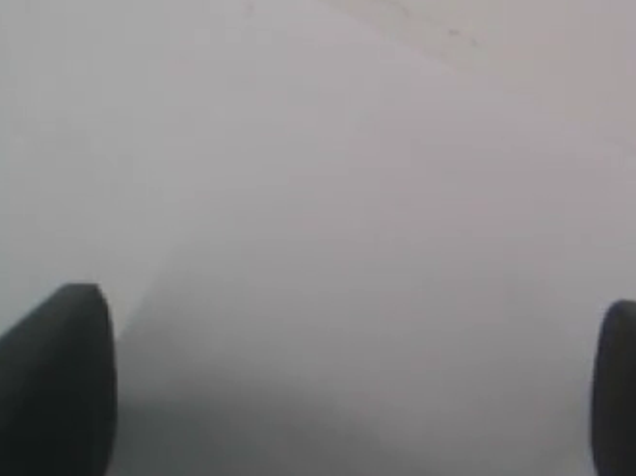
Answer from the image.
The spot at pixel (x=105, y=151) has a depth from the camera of 6.0 inches.
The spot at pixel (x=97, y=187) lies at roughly 5.9 inches from the camera.
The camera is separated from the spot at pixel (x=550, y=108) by 6.2 inches.
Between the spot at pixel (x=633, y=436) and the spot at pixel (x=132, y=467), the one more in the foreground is the spot at pixel (x=633, y=436).
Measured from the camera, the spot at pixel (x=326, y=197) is 5.9 inches away.
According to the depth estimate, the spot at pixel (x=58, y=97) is 6.1 inches from the camera.
